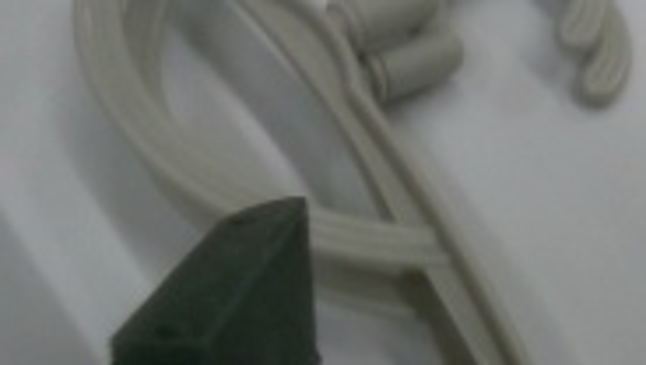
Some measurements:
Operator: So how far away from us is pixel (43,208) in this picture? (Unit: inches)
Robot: approximately 7.2 in
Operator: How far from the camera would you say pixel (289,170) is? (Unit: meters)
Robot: approximately 0.186 m
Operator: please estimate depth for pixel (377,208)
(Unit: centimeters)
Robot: approximately 17.8 cm
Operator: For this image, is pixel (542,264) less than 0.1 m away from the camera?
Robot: no
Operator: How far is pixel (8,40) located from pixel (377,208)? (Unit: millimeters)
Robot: approximately 103 mm
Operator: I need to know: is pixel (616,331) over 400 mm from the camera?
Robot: no
